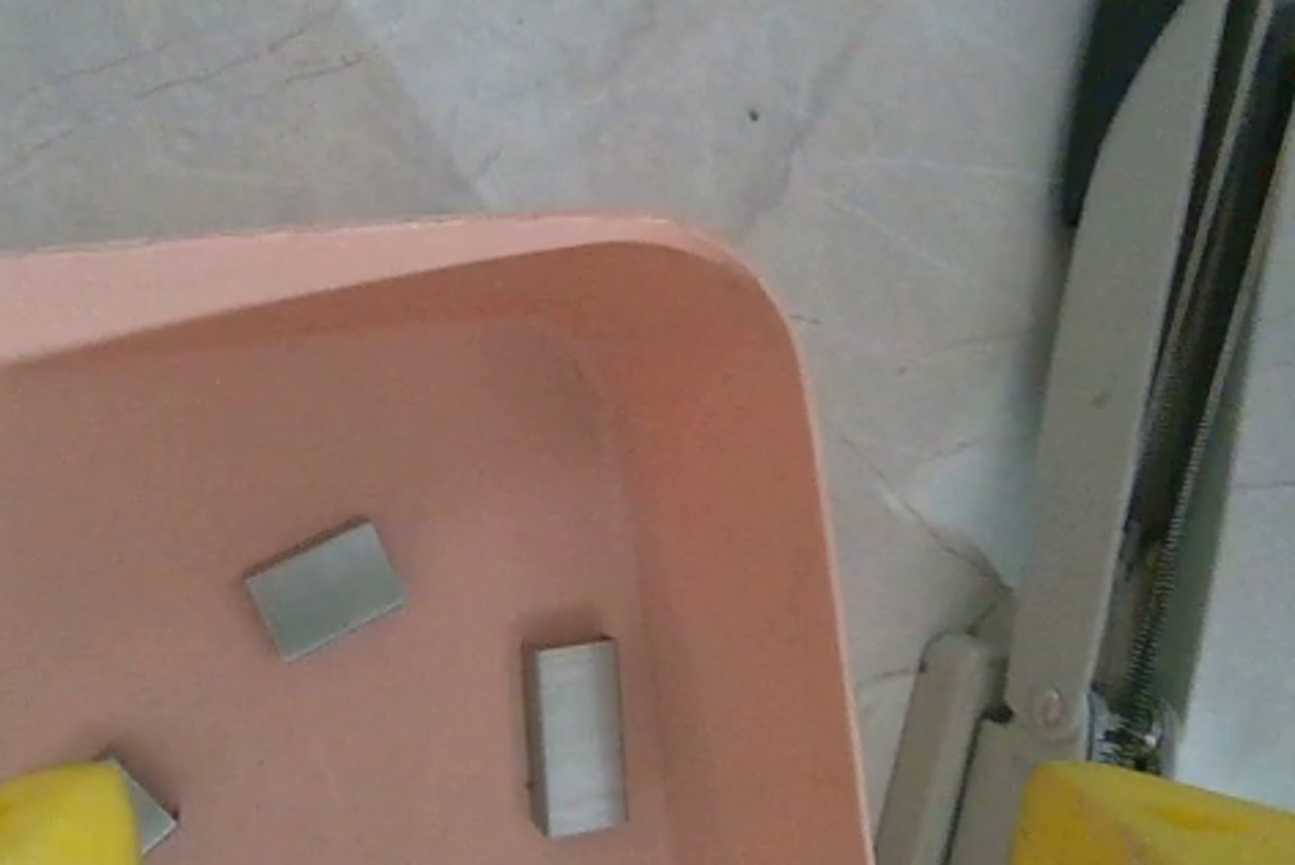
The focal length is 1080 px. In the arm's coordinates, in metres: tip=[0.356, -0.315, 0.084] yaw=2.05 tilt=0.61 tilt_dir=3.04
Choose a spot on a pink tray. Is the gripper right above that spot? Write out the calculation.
Pink tray: pixel (561, 402)
Spot straight below the gripper: (413, 686)
Error right in the picture ≈ 0.021 m
Error up in the picture ≈ 0.040 m
Picture right, in the arm's axes = (cos(yaw), sin(yaw)) = (cos(2.05), sin(2.05)) = (-0.461, 0.887)
Picture up, in the arm's axes = (-sin(yaw), cos(yaw)) = (-0.887, -0.461)
Move = error right * picture right + error up * picture up = 0.021 * (-0.461, 0.887) + 0.040 * (-0.887, -0.461) = (-0.045, 0.000) m
New position = tip + move = (0.356, -0.315) + (-0.045, 0.000) = (0.311, -0.315) m
Length of the move = sqrt((-0.045)^2 + 0.000^2) = 0.045 m
Lined up (within 0.02 m)? 0.045 >= 0.02, so no
